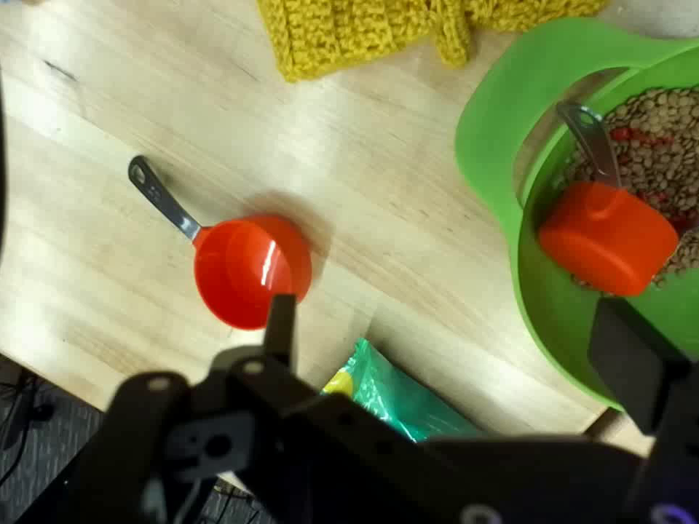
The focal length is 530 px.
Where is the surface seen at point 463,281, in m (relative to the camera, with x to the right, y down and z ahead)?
(0.077, 0.013, 0.361)

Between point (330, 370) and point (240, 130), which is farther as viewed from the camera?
point (330, 370)

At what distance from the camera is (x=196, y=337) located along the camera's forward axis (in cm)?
42.2

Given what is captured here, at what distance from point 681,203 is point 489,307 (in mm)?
128

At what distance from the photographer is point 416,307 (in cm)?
37.6

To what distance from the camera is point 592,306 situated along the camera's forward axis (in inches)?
12.65

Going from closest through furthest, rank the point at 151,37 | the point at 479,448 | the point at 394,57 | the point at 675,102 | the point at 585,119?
the point at 479,448, the point at 585,119, the point at 675,102, the point at 394,57, the point at 151,37

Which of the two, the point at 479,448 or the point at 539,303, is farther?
the point at 539,303

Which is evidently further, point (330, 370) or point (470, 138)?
point (330, 370)

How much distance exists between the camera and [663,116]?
0.281 metres

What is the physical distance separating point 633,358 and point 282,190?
0.264 meters

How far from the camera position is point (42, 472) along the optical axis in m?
1.717

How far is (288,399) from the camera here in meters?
0.103

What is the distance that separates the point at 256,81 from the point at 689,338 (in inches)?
11.97

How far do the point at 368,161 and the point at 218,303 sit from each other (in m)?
0.141

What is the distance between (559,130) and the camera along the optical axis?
0.231m

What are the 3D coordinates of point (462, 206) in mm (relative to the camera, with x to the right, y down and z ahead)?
(72, -36, 342)

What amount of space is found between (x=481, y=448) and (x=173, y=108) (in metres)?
0.326

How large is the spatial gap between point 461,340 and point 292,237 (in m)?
0.140

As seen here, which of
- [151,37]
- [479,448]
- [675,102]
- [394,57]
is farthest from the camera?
[151,37]

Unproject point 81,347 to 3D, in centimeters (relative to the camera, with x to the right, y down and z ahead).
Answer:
(-22.5, 7.2, 44.7)

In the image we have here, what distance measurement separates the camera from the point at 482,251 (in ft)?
1.150

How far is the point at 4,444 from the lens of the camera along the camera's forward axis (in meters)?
1.682
